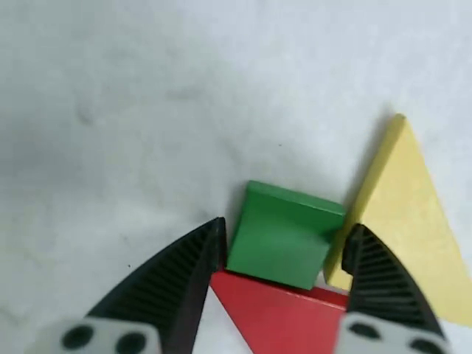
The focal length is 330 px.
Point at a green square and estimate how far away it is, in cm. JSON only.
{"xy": [287, 226], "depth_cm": 12.0}
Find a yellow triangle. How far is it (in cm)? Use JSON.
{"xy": [397, 204], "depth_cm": 11.8}
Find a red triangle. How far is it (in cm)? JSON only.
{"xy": [279, 320], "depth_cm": 13.6}
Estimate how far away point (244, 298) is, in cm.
13.3
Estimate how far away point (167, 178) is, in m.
0.120
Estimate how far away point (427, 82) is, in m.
0.108
